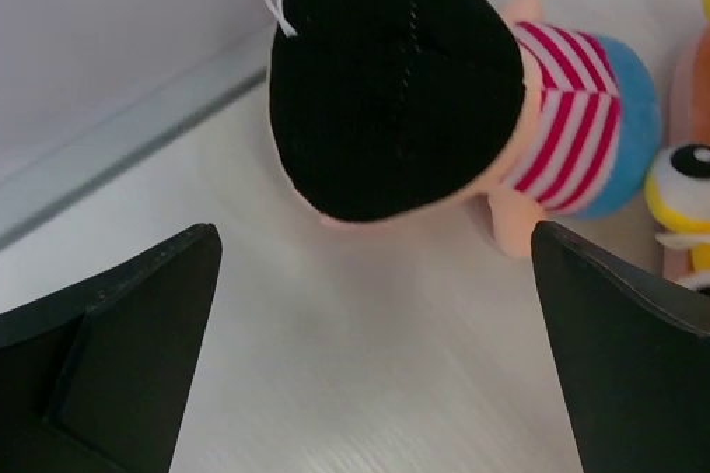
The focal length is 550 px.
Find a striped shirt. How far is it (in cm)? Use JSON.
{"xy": [563, 170], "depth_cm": 21.6}
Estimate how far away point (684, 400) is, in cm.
7.5
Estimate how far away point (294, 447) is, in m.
0.210
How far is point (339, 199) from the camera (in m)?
0.198
